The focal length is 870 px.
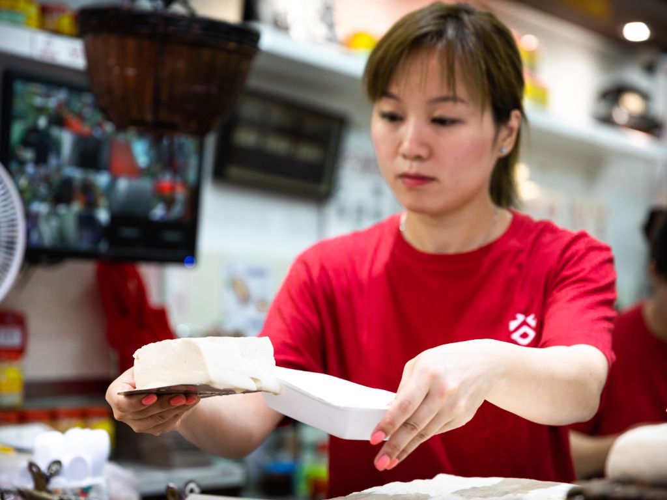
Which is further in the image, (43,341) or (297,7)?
(297,7)

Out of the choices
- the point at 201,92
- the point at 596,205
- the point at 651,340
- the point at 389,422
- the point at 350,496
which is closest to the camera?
the point at 389,422

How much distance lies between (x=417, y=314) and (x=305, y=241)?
1892 millimetres

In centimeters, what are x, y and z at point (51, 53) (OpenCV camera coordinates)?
(-76, -53, 237)

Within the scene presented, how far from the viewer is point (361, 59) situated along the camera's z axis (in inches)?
124

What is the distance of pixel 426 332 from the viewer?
59.1 inches

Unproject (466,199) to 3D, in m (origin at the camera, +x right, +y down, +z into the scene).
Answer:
(0.24, -0.09, 1.55)

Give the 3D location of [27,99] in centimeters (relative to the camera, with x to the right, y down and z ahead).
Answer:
(-84, -41, 239)

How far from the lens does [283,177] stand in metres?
3.26

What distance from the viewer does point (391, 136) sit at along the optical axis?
1490 millimetres

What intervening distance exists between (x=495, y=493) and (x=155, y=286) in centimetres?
196

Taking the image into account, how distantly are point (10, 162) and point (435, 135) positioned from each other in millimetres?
1371

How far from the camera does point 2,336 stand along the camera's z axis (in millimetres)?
2439

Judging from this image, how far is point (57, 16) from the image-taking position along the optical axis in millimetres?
2451

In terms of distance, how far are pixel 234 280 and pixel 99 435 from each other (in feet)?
5.51

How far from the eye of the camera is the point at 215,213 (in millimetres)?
3107

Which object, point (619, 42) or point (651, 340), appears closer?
point (651, 340)

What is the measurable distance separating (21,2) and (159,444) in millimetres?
1292

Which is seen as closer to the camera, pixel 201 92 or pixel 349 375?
pixel 349 375

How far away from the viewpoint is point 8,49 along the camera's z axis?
2309 millimetres

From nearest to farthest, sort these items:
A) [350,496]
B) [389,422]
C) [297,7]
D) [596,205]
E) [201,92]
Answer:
[389,422]
[350,496]
[201,92]
[297,7]
[596,205]

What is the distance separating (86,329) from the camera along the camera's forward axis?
2.73 m

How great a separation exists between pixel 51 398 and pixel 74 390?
0.09 meters
